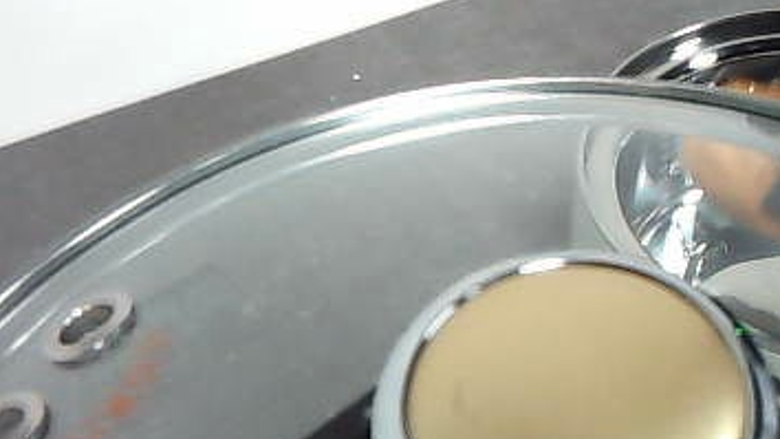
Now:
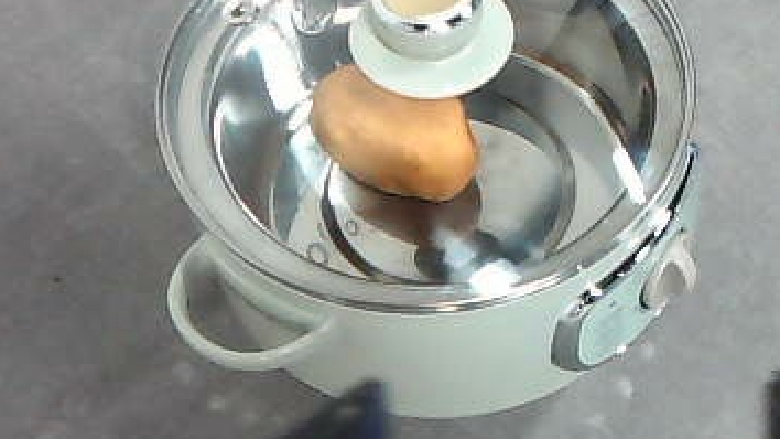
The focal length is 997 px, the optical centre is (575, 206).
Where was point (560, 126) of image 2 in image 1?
out of view
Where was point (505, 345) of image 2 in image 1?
out of view
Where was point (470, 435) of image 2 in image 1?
out of view
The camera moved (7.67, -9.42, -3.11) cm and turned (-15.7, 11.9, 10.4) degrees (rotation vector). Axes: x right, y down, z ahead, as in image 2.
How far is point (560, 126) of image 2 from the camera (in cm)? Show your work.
Match in image 1: out of view, so can't triangulate
Depth ~ 55.1 cm
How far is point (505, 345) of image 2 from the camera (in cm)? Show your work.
Match in image 1: out of view, so can't triangulate
Depth ~ 43.2 cm
